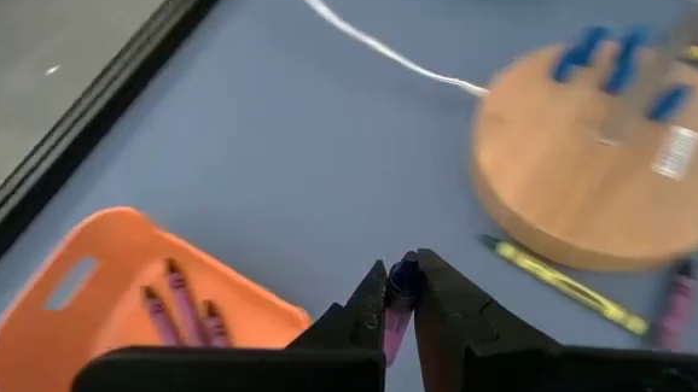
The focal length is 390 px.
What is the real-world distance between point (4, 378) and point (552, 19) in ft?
1.334

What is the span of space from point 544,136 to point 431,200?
74 mm

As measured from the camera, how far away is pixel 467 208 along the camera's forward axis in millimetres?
246

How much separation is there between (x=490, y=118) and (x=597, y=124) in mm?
58

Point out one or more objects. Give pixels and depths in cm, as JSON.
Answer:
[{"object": "small orange plastic tray", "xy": [102, 296], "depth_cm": 23.1}, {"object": "short purple wax crayon", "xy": [401, 298], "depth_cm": 9.0}]

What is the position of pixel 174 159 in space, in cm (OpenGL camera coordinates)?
(-13.2, 2.7, -29.5)

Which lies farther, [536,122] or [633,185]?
[536,122]

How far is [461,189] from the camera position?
0.251 metres

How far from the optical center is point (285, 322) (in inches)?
8.86

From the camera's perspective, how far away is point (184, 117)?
1.022 feet

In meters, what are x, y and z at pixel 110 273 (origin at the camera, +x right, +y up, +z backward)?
(-0.143, -0.046, -0.230)

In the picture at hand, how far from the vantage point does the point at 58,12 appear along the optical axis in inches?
60.63

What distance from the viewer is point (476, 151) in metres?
0.228

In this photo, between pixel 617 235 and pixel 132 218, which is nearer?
pixel 617 235

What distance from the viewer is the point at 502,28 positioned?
302 millimetres

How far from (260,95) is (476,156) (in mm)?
175

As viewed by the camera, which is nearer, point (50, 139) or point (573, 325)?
point (573, 325)

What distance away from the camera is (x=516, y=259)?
0.731 feet
